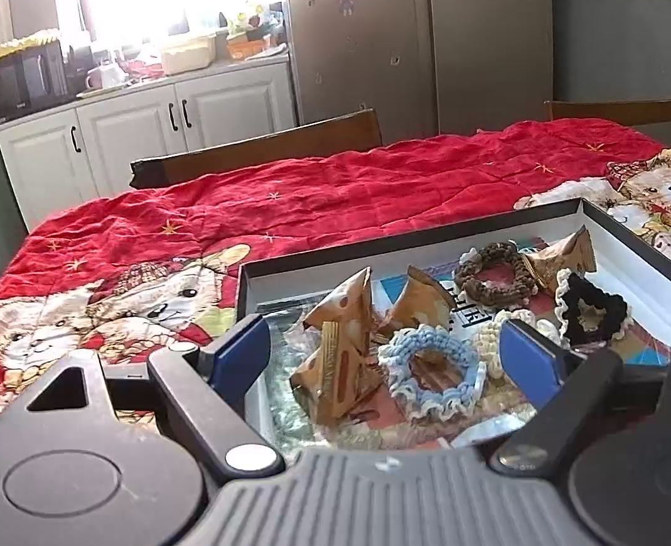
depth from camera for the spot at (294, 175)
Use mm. About 604 mm
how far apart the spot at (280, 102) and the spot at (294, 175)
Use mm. About 1244 mm
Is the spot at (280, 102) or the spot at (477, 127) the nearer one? The spot at (477, 127)
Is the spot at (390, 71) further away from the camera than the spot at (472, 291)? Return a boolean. True
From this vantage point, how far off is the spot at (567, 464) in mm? About 61 mm
